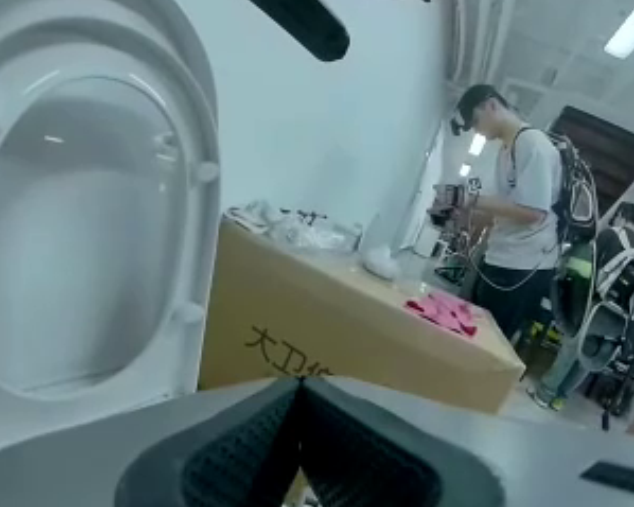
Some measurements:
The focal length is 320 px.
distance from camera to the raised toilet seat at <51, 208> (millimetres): 278
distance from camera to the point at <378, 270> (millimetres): 1238
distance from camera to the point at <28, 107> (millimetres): 197
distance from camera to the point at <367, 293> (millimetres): 770
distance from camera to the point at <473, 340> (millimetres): 733
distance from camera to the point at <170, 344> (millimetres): 418
